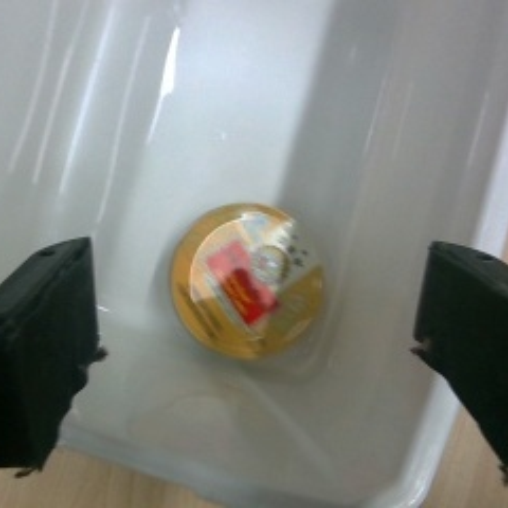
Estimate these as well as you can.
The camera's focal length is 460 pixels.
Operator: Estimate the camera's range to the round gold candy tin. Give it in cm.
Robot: I'd say 23.2 cm.
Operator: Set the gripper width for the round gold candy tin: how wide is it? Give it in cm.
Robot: My estimate is 7.5 cm.
